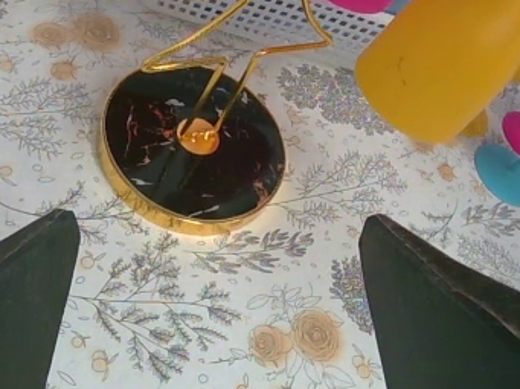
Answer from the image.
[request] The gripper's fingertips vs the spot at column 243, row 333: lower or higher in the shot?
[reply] higher
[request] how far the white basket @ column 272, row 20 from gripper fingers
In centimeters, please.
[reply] 42.4
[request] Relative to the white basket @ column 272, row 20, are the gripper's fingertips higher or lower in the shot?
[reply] lower
